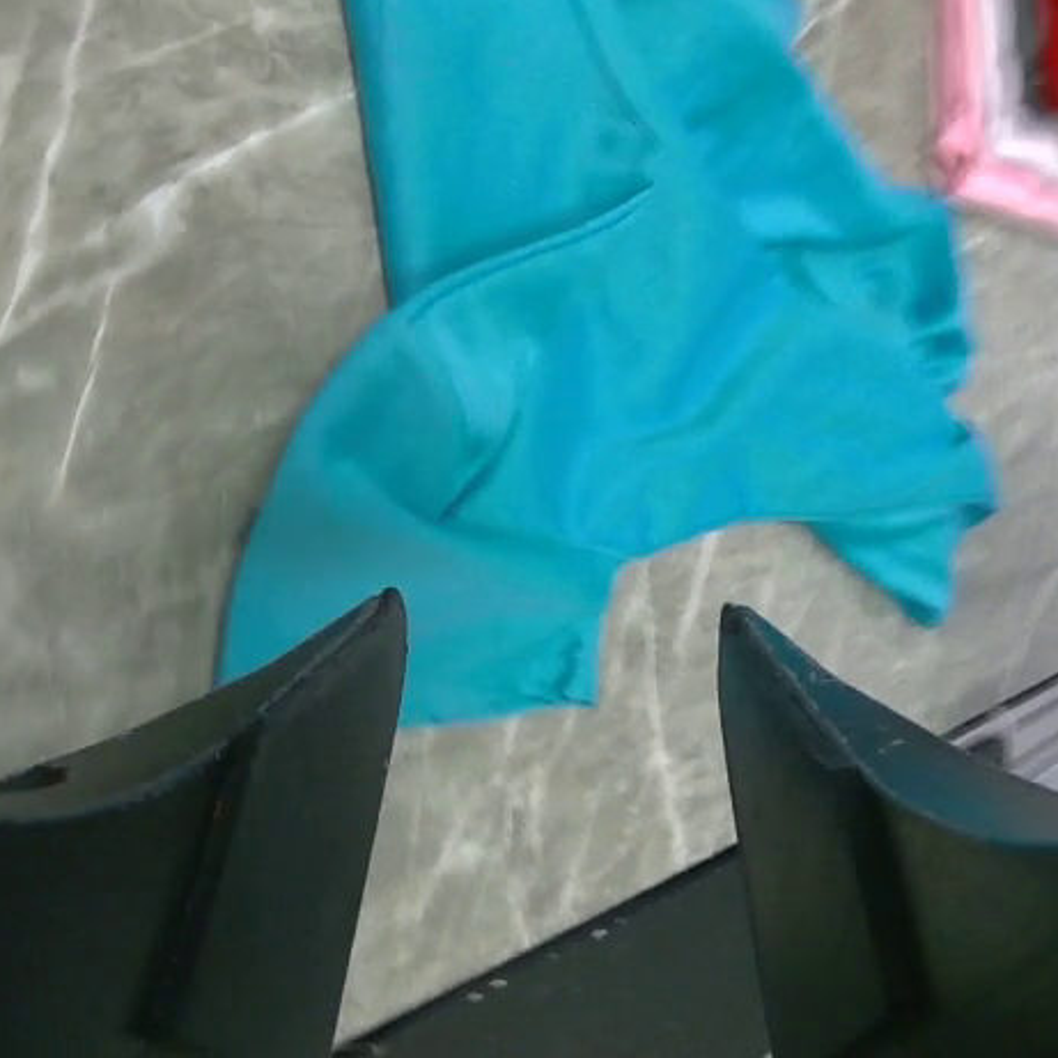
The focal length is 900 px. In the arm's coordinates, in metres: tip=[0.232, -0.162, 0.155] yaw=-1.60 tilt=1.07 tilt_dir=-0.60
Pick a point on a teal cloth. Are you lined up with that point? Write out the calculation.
Teal cloth: pixel (673, 324)
Going straight down, the gripper lands at: (215, 550)
Error right in the image ≈ 0.172 m
Error up in the image ≈ 0.081 m
Image right, in the arm's axes = (cos(yaw), sin(yaw)) = (cos(-1.60), sin(-1.60)) = (-0.029, -1.000)
Image up, in the arm's axes = (-sin(yaw), cos(yaw)) = (1.000, -0.029)
Move = error right × image right + error up × image up = 0.172 × (-0.029, -1.000) + 0.081 × (1.000, -0.029) = (0.076, -0.174) m
Target = tip + move = (0.232, -0.162) + (0.076, -0.174) = (0.308, -0.336) m
Length of the move = √(0.076² + (-0.174)²) = 0.190 m
Lined up (within 0.02 m)? 0.190 ≥ 0.02, so no
